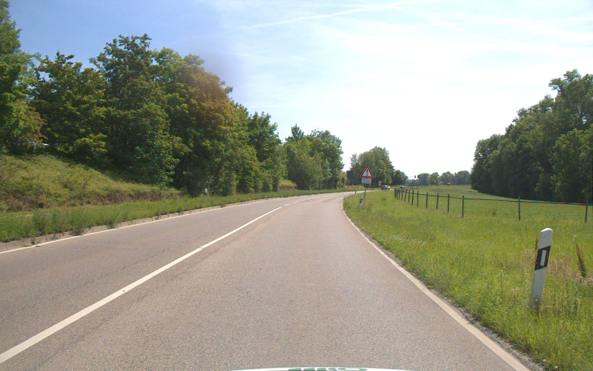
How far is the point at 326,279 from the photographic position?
8.02 meters

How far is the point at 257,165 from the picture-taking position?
64.1 m

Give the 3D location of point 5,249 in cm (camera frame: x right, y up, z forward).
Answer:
(-621, -134, 1048)

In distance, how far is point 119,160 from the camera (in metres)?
35.6

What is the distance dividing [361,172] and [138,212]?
16.0 m

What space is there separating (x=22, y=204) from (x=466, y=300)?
18.2m

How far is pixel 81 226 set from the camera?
45.6 feet

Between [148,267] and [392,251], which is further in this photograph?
[392,251]

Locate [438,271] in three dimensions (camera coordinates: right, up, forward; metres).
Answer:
(2.15, -1.32, 7.81)

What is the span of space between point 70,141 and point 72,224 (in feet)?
70.0

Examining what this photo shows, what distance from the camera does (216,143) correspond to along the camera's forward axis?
41596mm

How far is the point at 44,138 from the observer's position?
35145mm

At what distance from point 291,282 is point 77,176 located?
23782 millimetres

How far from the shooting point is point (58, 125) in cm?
3160

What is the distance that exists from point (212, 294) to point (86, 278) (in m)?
2.37

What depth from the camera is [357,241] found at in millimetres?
13617

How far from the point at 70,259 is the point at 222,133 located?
34.8 meters

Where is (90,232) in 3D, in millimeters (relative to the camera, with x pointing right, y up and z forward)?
(-5933, -1343, 14018)

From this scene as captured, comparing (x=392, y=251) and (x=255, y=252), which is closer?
(x=255, y=252)

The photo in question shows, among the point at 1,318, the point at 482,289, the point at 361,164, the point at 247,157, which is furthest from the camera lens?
the point at 247,157

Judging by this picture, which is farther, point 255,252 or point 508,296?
point 255,252

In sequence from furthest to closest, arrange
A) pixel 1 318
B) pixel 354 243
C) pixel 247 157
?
1. pixel 247 157
2. pixel 354 243
3. pixel 1 318

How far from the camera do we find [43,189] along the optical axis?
21633 millimetres
